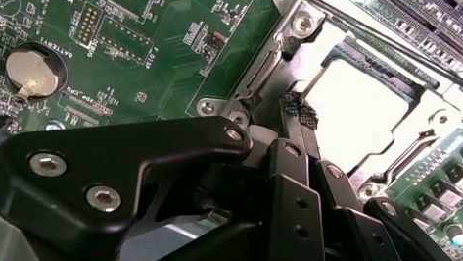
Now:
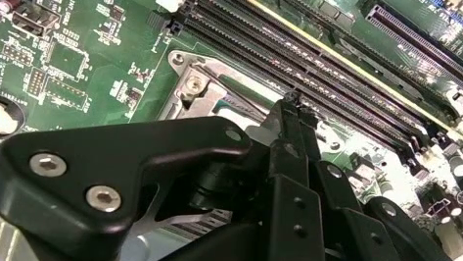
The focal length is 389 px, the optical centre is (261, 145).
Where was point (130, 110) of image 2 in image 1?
[207, 65]
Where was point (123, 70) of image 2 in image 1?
[206, 6]
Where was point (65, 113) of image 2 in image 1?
[120, 69]
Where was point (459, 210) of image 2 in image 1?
out of view
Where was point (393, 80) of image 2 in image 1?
out of view
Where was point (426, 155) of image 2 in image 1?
out of view
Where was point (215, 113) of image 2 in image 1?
[325, 66]
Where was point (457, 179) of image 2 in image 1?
out of view
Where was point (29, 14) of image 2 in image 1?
out of view
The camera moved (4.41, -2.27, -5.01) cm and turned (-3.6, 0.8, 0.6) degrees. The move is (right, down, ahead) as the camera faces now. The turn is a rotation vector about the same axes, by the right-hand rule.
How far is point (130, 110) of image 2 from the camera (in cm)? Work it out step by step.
Same point in image 1: (207, 65)
Lens distortion: small
Corrected for the turn = (207, 65) rotated by (3.6, -0.8, -0.6) degrees = (200, 40)
Parallax in x = 200 - 130 = 70 px
Pixels from centre = 200 - 261 = -61 px
Depth = (focal length × move right - pixels from centre × move ahead) / parallax = (389 × 4.41 - (-61) × (-5.01)) / 70 = (1715.49 - 305.61) / 70 = 1409.88 / 70 = 20.1 cm
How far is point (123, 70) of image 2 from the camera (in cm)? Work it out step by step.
Same point in image 1: (206, 6)
Lens distortion: small
Corrected for the turn = (206, 6) rotated by (3.6, -0.8, -0.6) degrees = (197, -22)
Parallax in y = -22 - 70 = -92 px
Pixels from centre = -22 - 145 = -167 px
Depth = (focal length × move down - pixels from centre × move ahead) / parallax = (389 × (-2.27) - (-167) × (-5.01)) / (-92) = (-883.03 - 836.67) / (-92) = -1719.7 / (-92) = 18.7 cm
